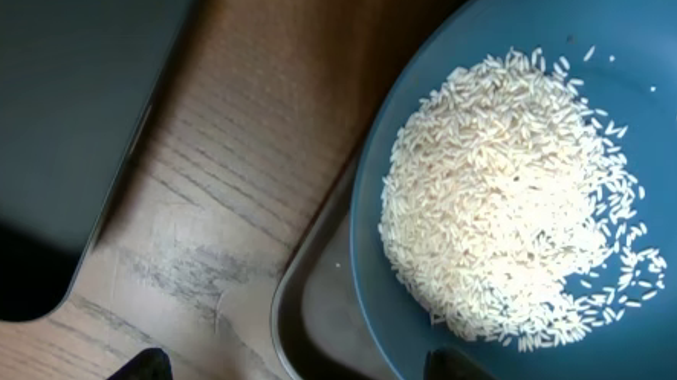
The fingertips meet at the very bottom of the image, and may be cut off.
From the fingertips, the distance to the rice at <505, 173> comes to 0.157 m.
